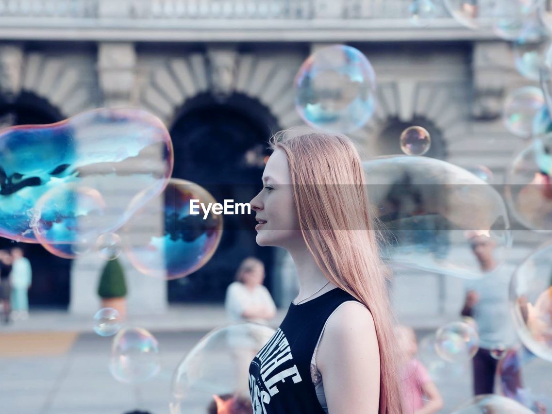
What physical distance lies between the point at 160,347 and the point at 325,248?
305 inches

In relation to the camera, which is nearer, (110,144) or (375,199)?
(375,199)

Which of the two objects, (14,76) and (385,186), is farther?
(14,76)

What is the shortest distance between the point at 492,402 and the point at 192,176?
10.2 m

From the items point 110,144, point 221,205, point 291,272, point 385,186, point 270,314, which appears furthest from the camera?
point 291,272

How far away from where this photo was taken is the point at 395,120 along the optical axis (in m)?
12.3

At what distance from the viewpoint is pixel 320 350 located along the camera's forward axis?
1.30 m

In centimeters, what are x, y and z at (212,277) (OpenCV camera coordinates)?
(-130, 145, 1304)

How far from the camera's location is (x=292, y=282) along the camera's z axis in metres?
11.4

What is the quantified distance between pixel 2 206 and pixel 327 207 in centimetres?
233

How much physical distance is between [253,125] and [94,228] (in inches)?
383

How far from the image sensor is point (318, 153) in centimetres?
141

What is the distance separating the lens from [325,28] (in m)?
11.7

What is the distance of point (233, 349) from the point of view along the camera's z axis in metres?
2.84

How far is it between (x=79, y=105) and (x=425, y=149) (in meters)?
8.66

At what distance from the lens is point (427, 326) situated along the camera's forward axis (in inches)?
403

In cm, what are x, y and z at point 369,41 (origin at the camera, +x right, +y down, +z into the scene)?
(173, -307, 1176)

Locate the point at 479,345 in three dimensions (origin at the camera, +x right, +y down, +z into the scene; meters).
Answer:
(1.28, 0.87, 4.01)

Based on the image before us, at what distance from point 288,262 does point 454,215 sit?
8246 mm

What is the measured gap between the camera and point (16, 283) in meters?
10.5

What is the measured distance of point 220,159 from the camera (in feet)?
42.4

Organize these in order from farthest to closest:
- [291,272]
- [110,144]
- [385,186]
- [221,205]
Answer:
1. [291,272]
2. [110,144]
3. [385,186]
4. [221,205]

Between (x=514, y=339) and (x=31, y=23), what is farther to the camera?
(x=31, y=23)
